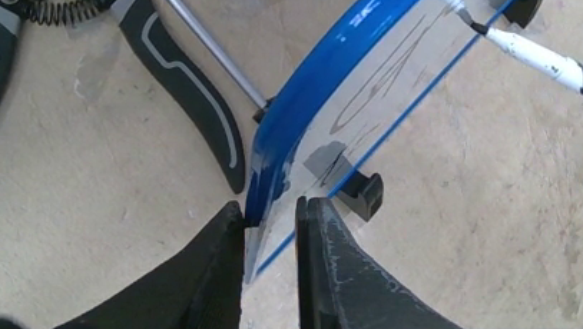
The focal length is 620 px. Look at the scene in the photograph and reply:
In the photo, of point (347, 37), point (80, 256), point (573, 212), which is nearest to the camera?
point (347, 37)

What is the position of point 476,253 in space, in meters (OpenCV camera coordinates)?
(0.101, 0.048, 0.339)

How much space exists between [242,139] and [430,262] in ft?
0.396

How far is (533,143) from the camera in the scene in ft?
1.165

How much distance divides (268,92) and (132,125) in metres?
0.066

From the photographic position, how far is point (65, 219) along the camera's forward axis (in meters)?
0.266

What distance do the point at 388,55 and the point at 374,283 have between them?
40 mm

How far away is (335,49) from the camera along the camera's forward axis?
81 millimetres

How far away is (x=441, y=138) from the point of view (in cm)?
33.2

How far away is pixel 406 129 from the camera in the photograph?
1.065 ft

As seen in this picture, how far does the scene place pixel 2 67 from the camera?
24.9cm

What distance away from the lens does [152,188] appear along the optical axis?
27.8 cm

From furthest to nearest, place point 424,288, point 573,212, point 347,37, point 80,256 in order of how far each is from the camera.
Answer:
point 573,212
point 424,288
point 80,256
point 347,37

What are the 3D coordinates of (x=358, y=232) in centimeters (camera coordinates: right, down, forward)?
(3.4, 3.4, 31.3)

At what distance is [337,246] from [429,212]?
0.221 m

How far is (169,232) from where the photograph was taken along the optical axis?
281mm

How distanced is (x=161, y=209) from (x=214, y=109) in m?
0.050

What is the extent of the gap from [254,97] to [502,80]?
0.492ft

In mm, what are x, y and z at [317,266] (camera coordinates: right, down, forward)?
(4, 17, 106)

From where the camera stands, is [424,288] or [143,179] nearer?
[143,179]

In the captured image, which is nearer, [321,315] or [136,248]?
[321,315]

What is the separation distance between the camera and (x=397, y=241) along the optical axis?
0.321 m

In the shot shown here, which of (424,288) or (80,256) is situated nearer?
(80,256)
